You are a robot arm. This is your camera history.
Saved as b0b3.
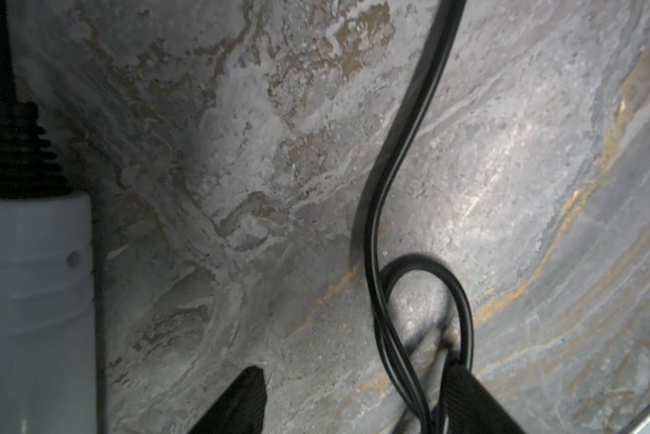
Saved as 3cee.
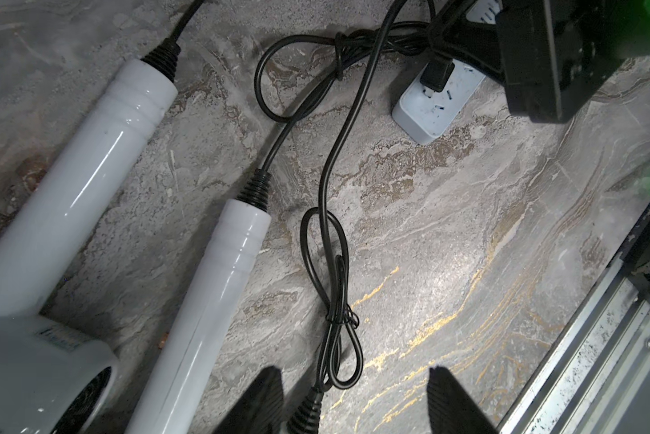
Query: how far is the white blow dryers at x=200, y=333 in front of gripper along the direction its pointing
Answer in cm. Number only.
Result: 7.4
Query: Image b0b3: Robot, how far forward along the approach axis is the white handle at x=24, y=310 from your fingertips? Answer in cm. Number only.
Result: 1.1
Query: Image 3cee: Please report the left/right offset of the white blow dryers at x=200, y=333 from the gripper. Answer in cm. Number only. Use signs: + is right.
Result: -9.8
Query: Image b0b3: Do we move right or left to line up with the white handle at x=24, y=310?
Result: left
